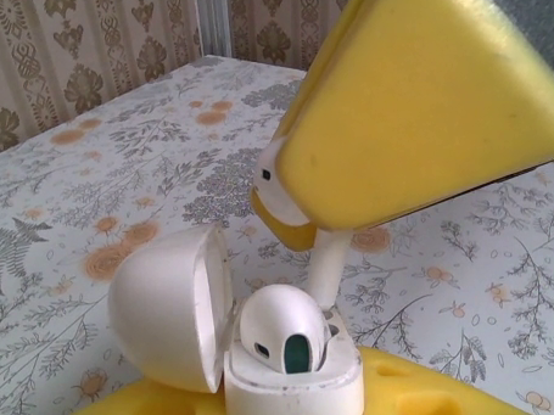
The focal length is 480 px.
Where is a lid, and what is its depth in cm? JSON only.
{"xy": [171, 290], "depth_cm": 6.1}
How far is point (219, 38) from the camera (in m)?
0.863
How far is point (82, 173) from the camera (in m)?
0.523
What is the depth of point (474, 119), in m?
0.060
